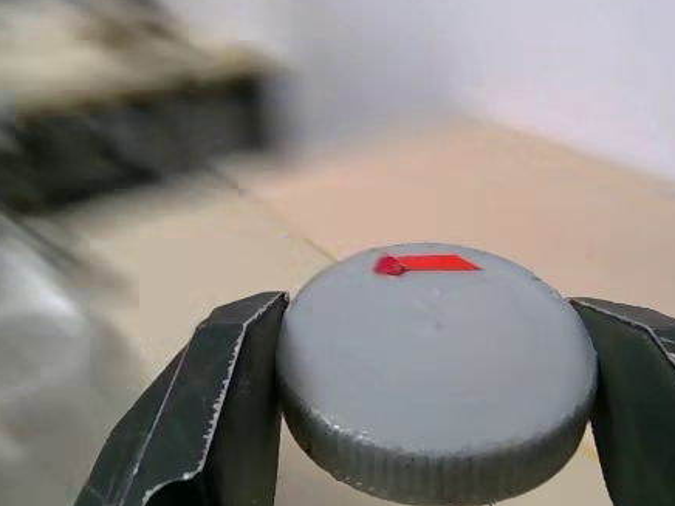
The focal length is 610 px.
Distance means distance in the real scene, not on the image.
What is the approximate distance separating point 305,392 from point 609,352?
42mm

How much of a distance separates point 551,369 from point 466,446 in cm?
1.9

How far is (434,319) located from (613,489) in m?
0.034

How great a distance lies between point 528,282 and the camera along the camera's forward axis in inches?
3.91

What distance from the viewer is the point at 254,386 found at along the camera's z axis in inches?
3.06

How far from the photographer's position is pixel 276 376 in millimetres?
86

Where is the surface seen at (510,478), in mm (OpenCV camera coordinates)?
(21, 28, 73)

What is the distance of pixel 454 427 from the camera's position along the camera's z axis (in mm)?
74

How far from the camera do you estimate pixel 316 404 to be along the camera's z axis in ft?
0.257

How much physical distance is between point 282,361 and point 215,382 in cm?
1.9

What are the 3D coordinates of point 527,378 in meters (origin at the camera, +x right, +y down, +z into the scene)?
(0.026, 0.017, 0.081)

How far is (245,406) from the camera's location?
73 mm

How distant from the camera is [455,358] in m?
0.084

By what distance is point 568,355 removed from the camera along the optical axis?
84mm

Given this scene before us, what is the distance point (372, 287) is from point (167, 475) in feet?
0.156

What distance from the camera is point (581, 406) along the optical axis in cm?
7.7

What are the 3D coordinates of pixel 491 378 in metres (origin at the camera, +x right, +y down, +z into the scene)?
(0.021, 0.017, 0.081)

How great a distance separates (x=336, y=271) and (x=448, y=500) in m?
0.042
